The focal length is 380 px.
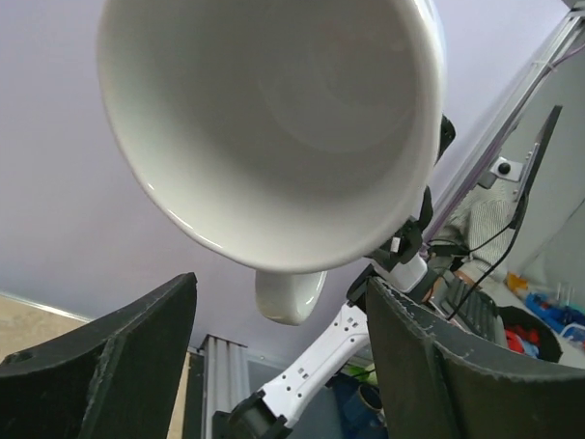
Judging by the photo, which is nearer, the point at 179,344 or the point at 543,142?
the point at 179,344

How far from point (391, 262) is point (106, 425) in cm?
32.3

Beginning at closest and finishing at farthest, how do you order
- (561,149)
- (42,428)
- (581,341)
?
(42,428)
(581,341)
(561,149)

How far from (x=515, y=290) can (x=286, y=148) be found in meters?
3.002

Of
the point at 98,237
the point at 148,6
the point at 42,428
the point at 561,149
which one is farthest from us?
the point at 561,149

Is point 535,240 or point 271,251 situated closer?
point 271,251

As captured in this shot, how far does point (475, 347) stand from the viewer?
0.077 metres

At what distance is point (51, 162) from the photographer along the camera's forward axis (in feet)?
2.079

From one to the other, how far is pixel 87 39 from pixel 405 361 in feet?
2.180

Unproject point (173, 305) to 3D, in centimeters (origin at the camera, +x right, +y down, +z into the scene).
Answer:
(-3.6, 2.6, 11.5)

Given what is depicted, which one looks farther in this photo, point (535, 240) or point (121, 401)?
point (535, 240)

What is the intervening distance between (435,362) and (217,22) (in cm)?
12.1

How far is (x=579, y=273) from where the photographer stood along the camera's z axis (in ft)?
7.735

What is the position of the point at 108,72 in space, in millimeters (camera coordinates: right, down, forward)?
(-49, -39, 102)

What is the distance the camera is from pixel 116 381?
7.9cm

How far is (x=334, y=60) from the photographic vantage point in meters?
0.148

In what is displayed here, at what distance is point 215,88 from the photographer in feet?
0.452

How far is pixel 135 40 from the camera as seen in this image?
0.344ft

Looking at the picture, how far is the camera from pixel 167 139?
12.0 cm

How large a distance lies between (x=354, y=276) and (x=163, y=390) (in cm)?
75.2

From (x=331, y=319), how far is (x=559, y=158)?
233.7 cm

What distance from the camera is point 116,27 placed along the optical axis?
0.099 metres

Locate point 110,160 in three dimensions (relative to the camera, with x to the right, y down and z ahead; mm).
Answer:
(-312, -101, 648)
